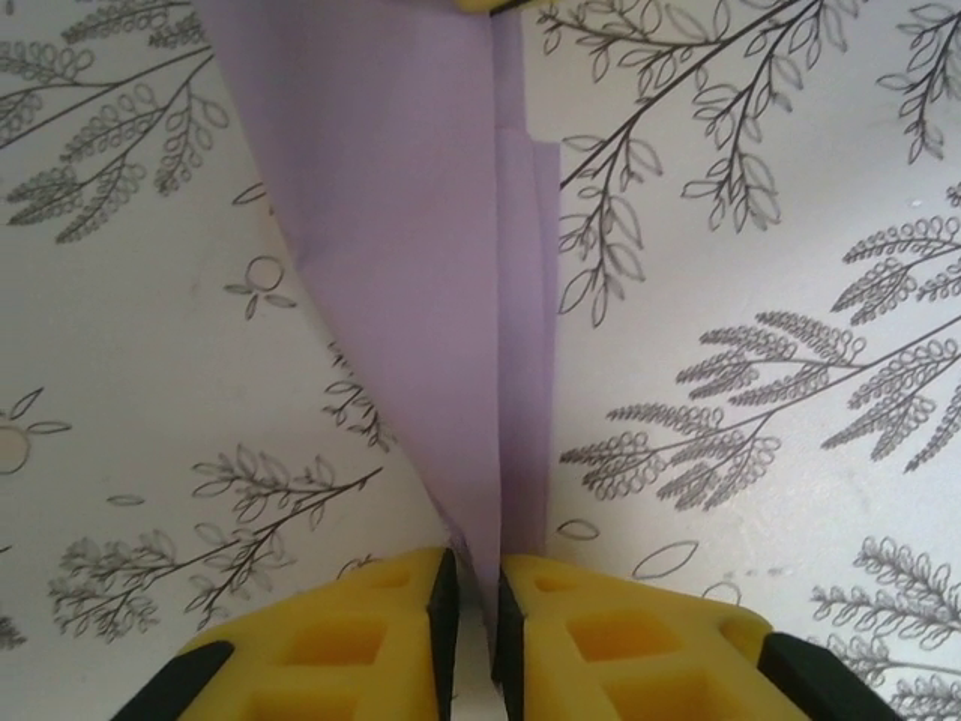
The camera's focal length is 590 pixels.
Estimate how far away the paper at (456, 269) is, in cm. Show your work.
True size ≈ 3.9 cm
Edge pixels: (324, 319), (558, 231)
Size in pixels = sqrt((558 - 324)^2 + (319 - 231)^2) = 250 px
Depth = focal length * true size / size in pixels = 590 * 3.9 / 250 = 9.2 cm
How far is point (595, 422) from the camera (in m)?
0.09
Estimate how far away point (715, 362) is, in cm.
9.2
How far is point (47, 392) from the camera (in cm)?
9.4
